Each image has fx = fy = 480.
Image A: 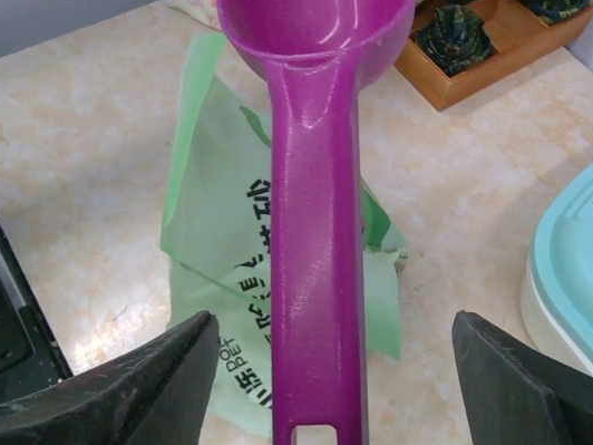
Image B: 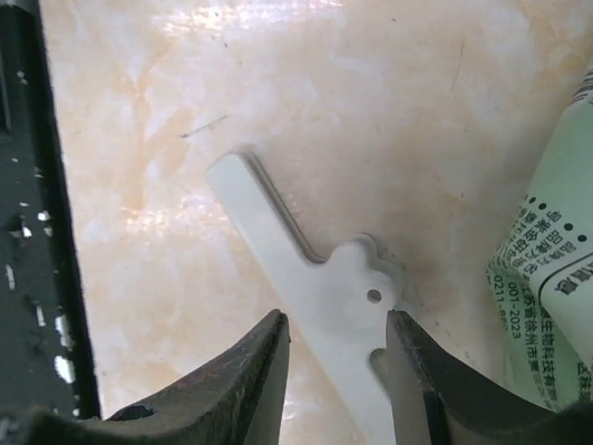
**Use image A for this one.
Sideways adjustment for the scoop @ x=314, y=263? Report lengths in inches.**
left: 0.2

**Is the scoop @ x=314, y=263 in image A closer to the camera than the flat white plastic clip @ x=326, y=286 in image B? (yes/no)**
Yes

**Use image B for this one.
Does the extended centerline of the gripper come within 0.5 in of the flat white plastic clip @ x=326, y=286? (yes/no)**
No

